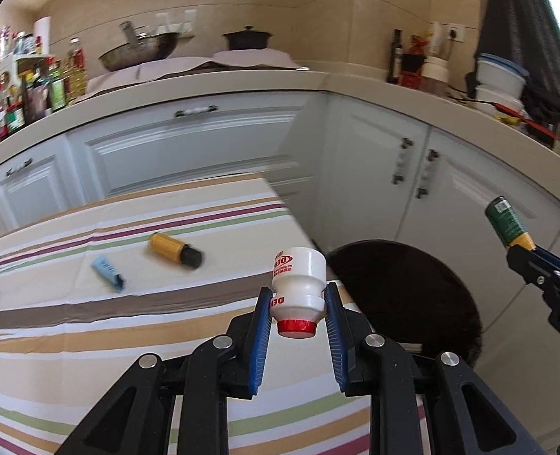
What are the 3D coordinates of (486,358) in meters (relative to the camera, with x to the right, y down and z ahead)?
(0.466, 0.303, 0.365)

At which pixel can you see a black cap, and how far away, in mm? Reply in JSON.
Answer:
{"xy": [191, 256], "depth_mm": 252}

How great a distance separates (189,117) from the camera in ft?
2.004

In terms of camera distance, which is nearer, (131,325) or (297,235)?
(131,325)

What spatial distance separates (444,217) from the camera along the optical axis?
1.496ft

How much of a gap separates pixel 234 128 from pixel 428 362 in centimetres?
73.1

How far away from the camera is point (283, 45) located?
1038 mm

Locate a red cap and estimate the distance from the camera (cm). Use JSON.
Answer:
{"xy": [297, 329], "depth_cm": 9.8}

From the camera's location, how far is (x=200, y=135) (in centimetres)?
65.7

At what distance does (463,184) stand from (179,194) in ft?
1.738

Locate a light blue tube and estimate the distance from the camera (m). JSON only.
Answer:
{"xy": [109, 272], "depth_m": 0.221}

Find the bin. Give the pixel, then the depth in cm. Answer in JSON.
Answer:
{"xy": [409, 285], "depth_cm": 40.0}

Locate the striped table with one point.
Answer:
[90,325]

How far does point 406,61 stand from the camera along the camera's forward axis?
75.1cm

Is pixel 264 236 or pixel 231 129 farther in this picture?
pixel 231 129

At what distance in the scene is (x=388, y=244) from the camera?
1.310ft

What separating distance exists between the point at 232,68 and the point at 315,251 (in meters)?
0.683

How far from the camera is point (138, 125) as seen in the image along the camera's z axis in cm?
56.0

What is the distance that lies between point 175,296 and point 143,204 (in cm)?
21.1

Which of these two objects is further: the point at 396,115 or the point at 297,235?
the point at 396,115

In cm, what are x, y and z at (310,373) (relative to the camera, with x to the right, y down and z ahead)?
(2.1, 11.2, 16.8)

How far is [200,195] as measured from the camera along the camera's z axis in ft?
1.265
